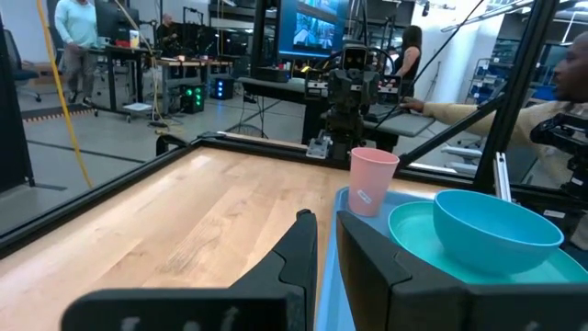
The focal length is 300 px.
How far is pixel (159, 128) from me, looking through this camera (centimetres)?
403.3 centimetres.
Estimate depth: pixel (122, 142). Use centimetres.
334.6 centimetres.
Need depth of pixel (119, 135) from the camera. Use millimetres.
3540 millimetres.
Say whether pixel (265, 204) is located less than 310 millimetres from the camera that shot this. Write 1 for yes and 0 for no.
0
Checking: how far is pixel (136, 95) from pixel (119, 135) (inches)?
53.4 inches.
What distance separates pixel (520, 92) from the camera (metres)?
0.627 metres.
